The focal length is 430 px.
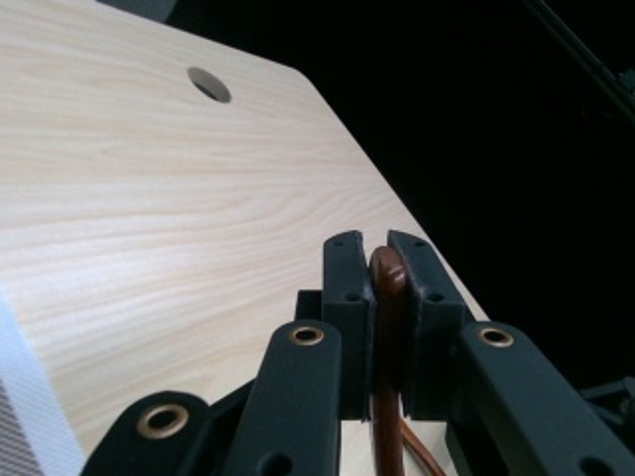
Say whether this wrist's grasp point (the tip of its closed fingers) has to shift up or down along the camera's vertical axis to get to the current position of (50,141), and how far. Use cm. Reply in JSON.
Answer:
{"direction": "up", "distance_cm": 6.5}

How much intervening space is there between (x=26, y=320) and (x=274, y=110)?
37.2 cm

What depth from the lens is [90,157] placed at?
0.908 feet

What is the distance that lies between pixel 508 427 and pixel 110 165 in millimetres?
289

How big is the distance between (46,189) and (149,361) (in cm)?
11.2

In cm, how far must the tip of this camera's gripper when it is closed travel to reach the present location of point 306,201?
31.8

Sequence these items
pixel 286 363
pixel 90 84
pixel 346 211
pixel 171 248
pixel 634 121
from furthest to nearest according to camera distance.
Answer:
1. pixel 634 121
2. pixel 346 211
3. pixel 90 84
4. pixel 171 248
5. pixel 286 363

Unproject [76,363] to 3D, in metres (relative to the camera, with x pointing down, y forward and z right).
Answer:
(0.057, 0.198, -0.108)

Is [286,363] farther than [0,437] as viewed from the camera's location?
No

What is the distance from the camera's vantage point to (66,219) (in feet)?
0.784

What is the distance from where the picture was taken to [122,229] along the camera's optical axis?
0.853ft

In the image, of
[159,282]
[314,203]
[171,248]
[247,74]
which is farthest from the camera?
[247,74]

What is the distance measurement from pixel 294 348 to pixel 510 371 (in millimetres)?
32

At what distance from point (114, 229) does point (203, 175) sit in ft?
0.333

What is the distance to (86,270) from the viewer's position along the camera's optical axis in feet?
0.750

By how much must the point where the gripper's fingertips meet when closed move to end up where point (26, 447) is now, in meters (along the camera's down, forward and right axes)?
(0.072, 0.055, -0.125)

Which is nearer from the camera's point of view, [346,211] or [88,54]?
[88,54]

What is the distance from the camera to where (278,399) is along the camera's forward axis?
0.056 m

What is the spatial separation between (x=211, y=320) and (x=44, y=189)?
11.7cm

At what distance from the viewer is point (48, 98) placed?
28.4 cm

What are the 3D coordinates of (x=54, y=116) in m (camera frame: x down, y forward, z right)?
(-0.077, 0.278, -0.166)

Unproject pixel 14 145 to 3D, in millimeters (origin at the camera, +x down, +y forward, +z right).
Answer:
(-51, 245, -168)

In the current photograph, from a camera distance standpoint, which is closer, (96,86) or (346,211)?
(96,86)

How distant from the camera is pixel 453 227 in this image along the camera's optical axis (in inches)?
53.05

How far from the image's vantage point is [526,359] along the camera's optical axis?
0.206 feet

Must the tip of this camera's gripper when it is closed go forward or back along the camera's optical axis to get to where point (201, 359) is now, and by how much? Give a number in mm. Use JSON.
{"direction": "forward", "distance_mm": 128}

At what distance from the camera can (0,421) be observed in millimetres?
168
